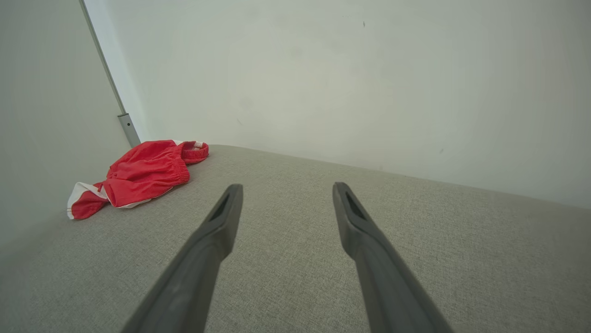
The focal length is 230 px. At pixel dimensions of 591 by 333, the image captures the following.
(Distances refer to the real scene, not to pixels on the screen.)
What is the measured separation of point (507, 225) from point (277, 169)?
319mm

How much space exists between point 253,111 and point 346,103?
11.17 inches

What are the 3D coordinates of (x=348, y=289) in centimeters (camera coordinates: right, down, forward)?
(4.5, 10.7, 19.2)

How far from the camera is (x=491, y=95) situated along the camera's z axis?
1.242 feet

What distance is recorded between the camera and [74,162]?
31.59 inches

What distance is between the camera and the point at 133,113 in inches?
38.41

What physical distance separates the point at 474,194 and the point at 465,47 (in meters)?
0.247

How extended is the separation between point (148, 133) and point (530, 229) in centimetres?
125.5

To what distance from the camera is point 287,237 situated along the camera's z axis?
9.86 inches

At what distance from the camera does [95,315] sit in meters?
0.200

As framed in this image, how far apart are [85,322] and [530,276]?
1.328 ft

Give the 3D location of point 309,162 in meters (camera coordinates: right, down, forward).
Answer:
(0.027, -0.004, 0.437)

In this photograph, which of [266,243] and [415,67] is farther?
[415,67]

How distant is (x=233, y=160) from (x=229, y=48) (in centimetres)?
35.3

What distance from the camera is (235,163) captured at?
1.457ft

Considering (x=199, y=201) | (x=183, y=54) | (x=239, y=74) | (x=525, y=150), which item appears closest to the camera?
(x=199, y=201)

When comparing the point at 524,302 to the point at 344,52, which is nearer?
the point at 524,302

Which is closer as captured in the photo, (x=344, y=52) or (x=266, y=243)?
(x=266, y=243)

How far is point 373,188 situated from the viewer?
1.087 ft

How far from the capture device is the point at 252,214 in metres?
0.289

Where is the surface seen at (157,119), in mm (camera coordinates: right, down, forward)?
(-589, -190, 951)

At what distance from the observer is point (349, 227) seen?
0.272 ft

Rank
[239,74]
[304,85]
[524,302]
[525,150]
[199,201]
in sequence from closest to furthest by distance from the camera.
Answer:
[524,302] < [199,201] < [525,150] < [304,85] < [239,74]
